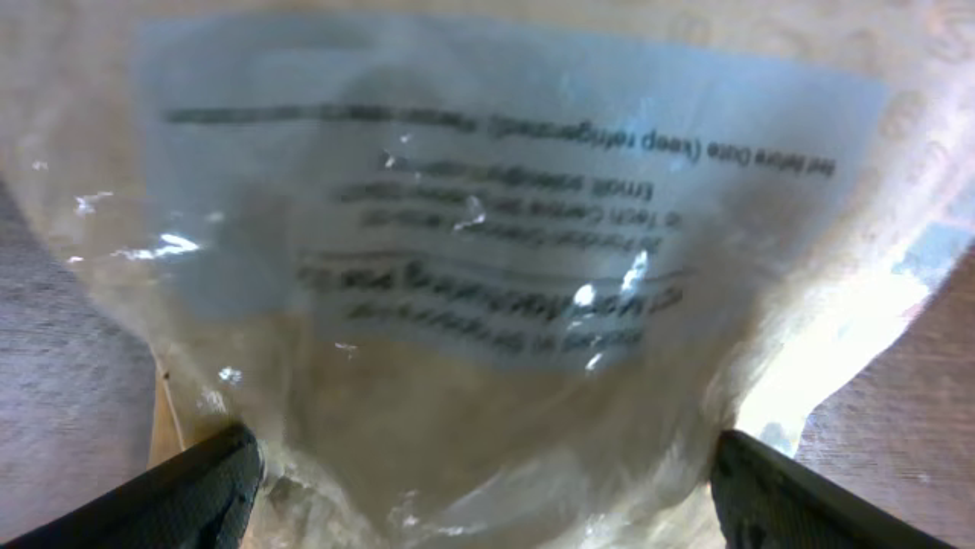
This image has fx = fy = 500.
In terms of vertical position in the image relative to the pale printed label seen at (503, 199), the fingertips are further down.
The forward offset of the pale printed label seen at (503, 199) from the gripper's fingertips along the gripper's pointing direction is 1.0 centimeters.
